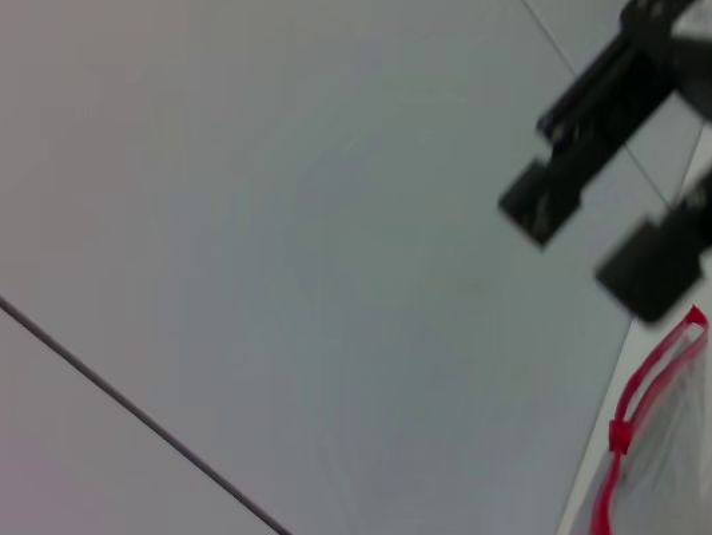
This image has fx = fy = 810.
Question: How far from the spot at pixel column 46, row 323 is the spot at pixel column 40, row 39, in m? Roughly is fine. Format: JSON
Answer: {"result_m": 0.12}

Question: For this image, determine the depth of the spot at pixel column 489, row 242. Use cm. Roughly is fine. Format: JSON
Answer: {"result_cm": 49}

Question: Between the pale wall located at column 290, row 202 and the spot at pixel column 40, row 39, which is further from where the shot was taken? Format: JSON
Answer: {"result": "pale wall located at column 290, row 202"}

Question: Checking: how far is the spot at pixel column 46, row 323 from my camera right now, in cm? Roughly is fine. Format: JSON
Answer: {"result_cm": 32}

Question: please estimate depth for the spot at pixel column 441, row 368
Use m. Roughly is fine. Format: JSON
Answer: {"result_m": 0.45}

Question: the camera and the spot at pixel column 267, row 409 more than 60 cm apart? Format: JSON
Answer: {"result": false}

